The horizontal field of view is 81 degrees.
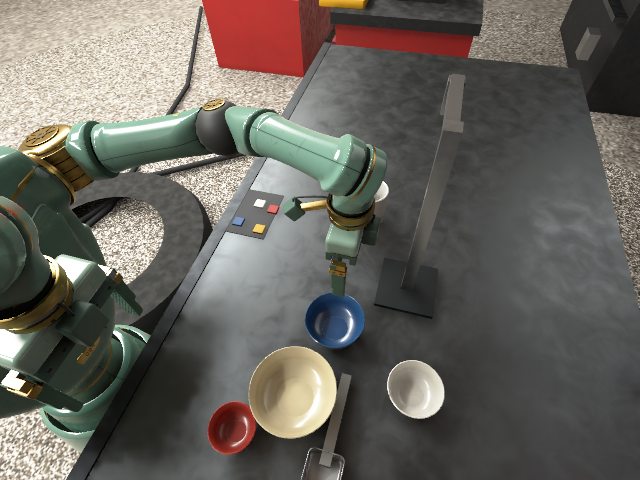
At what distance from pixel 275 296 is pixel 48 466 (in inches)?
50.40

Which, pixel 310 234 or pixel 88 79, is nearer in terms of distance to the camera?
pixel 310 234

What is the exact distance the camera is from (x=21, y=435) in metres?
1.436

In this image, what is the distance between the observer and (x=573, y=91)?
4.061ft

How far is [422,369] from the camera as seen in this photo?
667mm

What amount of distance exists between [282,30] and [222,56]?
1.981 ft

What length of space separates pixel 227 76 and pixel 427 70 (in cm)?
215.5

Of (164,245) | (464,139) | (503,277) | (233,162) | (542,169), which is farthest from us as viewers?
(233,162)

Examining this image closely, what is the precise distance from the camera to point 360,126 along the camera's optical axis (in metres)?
1.162

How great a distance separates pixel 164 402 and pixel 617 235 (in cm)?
104.3

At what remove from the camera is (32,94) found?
296.8cm

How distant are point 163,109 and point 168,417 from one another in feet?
8.628

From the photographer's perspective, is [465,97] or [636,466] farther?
[465,97]

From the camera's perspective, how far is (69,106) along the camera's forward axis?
9.324ft

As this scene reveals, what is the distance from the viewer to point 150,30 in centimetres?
361.6

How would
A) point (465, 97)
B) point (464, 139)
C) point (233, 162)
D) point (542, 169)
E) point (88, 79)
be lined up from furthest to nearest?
1. point (88, 79)
2. point (233, 162)
3. point (465, 97)
4. point (464, 139)
5. point (542, 169)

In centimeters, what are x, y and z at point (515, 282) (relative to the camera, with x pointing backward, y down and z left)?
(-80.4, 9.2, -42.2)

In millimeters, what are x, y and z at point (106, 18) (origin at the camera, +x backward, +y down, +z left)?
(-3828, -2278, 2196)

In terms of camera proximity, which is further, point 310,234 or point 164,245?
point 164,245

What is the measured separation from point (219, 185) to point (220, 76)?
4.236ft

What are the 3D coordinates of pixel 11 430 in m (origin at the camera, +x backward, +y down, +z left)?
(-1.449, 0.741, 1.200)

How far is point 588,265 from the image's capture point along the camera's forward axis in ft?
2.701

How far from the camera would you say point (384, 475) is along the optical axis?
0.597 metres
